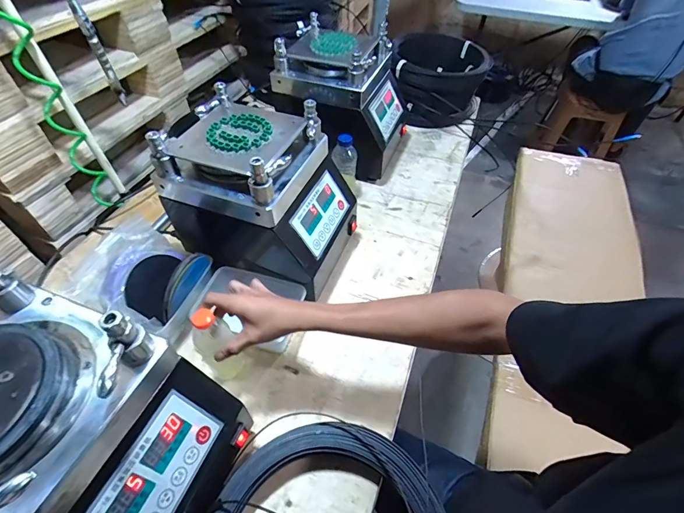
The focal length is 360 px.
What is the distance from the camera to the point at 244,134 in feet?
1.884

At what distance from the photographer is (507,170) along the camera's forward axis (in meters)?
2.185

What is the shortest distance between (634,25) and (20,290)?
8.592 feet

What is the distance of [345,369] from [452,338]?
9.43 inches

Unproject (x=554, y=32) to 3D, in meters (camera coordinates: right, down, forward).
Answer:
(1.331, -1.400, 2.257)

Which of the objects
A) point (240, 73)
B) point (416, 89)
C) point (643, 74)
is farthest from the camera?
point (643, 74)

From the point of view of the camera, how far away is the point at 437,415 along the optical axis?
1.321 meters

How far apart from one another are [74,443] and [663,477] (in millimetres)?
436

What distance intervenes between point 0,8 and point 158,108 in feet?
1.403

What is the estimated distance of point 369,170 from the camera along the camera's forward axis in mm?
917

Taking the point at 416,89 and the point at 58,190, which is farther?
the point at 416,89

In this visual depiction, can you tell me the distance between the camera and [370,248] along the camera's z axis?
793 millimetres

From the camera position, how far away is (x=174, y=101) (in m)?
1.072

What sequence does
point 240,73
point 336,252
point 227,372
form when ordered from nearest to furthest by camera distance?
point 227,372 < point 336,252 < point 240,73

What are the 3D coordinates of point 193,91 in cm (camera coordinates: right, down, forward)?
(-46.4, -51.7, 112.7)

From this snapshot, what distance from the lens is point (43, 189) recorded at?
2.571 feet

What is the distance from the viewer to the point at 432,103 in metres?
1.043

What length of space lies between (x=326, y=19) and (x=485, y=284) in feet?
3.444

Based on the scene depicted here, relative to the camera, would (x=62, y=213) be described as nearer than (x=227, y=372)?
No

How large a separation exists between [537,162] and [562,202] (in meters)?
0.176

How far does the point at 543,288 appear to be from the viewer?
0.943 metres

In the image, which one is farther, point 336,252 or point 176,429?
point 336,252

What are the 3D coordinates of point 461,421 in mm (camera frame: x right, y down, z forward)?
(433, 598, 1304)
